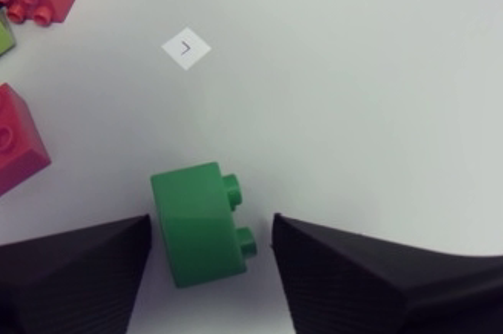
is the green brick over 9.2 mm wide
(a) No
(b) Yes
b

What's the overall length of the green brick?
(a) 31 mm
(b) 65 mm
a

